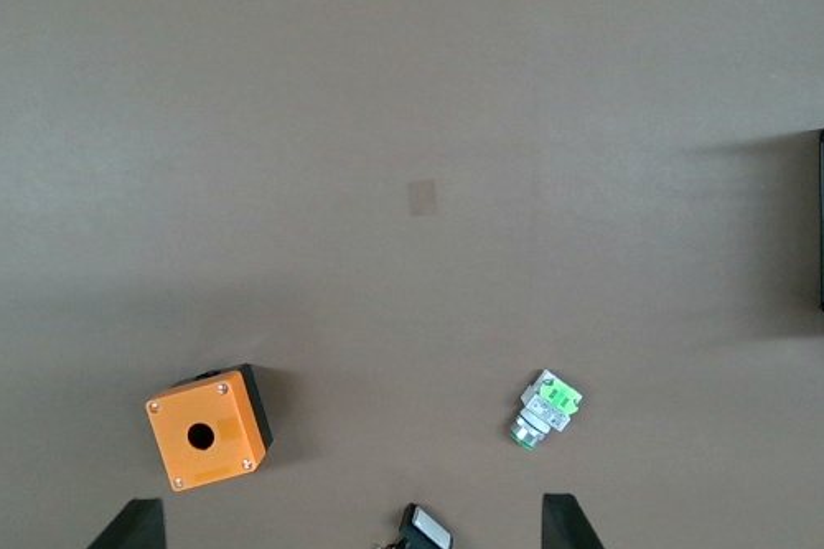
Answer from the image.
The lateral offset of the green-capped button at (546, 406) from the gripper fingertips is thirteen centimetres right.
The forward distance from the fingertips along the tool axis to the green-capped button at (546, 406) is thirty-six centimetres.
